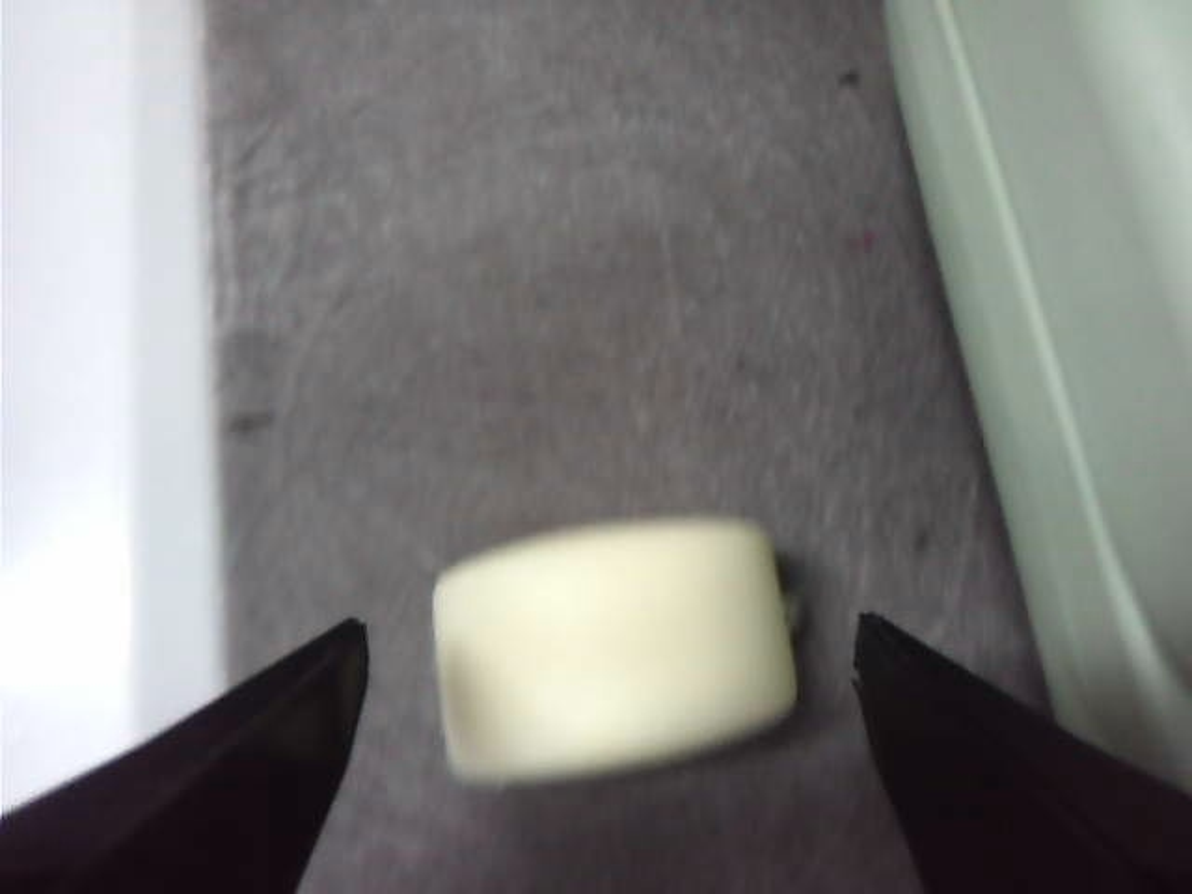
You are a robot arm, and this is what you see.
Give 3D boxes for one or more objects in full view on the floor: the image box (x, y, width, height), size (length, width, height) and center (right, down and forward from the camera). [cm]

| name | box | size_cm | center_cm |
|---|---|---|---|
| cream rectangular block | [434, 518, 361, 264] | [6.0, 3.8, 3.7] | [0.3, 3.6, 15.2] |

